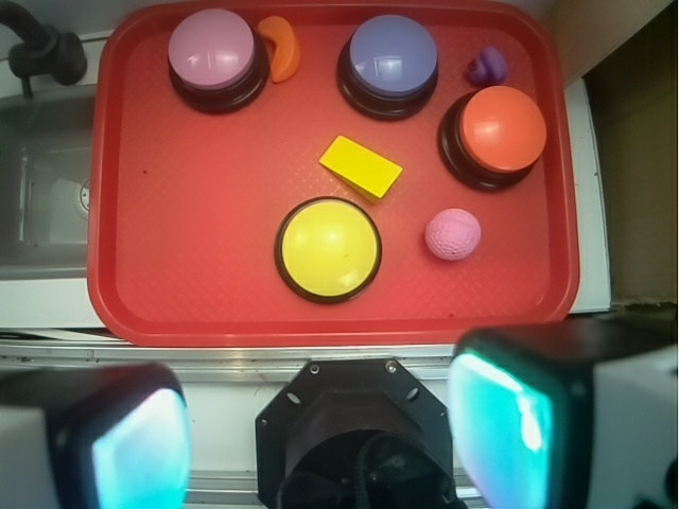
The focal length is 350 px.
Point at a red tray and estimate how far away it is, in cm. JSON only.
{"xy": [118, 191], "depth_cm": 29.6}
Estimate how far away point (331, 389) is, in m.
0.261
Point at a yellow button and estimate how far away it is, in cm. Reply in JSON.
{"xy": [327, 249], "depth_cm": 25.6}
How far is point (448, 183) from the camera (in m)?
0.296
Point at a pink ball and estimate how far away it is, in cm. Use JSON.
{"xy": [453, 234], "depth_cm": 25.4}
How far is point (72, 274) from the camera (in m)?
0.291
